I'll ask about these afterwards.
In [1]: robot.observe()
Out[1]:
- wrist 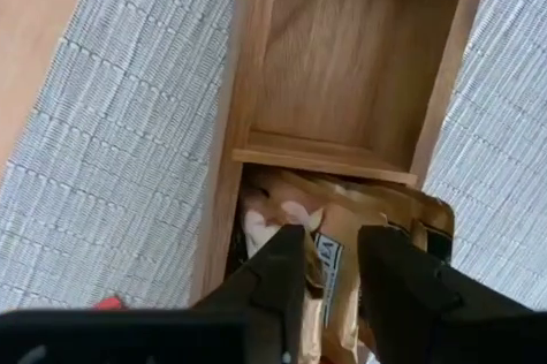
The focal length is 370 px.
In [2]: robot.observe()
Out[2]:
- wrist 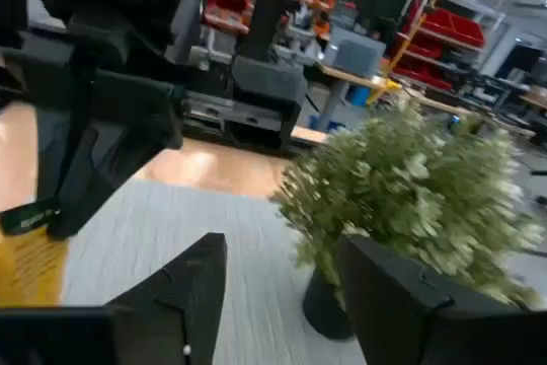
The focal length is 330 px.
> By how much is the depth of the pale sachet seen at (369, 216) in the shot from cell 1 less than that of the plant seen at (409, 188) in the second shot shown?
9.0 cm.
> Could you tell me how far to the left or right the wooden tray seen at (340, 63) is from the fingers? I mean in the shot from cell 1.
Right by 0.9 cm.
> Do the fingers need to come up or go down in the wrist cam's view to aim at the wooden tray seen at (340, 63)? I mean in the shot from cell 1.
Up.
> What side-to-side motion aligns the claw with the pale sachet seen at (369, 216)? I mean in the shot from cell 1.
Right by 1.2 cm.
